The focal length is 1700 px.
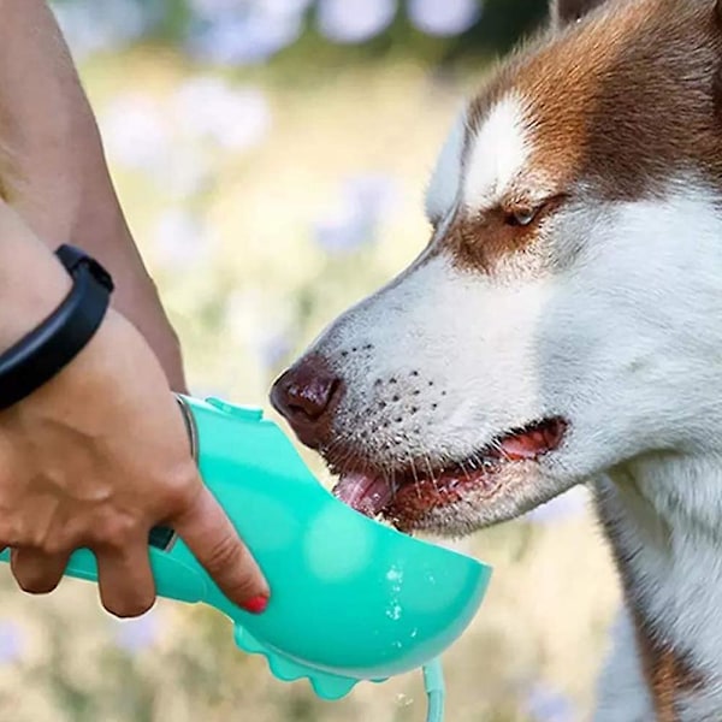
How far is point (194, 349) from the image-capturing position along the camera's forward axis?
3.75 m

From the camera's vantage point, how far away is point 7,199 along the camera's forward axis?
2299mm

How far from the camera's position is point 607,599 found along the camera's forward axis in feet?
11.5

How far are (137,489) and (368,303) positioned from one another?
2.08 ft

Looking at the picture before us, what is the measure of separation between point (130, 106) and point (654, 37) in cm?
211

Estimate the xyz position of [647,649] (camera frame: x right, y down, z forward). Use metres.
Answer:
(0.39, 0.39, 2.28)

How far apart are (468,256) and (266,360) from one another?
167cm

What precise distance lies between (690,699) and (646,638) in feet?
0.39

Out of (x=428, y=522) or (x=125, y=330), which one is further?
(x=428, y=522)

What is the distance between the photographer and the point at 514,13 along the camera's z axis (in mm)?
3848

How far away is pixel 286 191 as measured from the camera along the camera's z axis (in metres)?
3.91

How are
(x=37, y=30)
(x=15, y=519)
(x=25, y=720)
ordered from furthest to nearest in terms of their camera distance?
(x=25, y=720), (x=37, y=30), (x=15, y=519)

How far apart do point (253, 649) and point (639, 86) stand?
2.67 ft

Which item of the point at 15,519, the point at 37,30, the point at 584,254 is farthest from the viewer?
the point at 37,30

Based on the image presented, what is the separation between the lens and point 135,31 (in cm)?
396

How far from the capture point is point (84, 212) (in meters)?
2.36

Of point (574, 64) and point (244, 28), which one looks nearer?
point (574, 64)

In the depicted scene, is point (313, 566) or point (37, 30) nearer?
point (313, 566)

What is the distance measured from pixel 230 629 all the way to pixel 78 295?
6.61 ft

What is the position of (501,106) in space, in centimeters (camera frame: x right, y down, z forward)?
(17, -31, 209)

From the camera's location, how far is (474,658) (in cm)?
345

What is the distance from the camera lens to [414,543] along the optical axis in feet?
5.79

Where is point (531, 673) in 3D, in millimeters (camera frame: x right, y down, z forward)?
(345, 633, 3438)
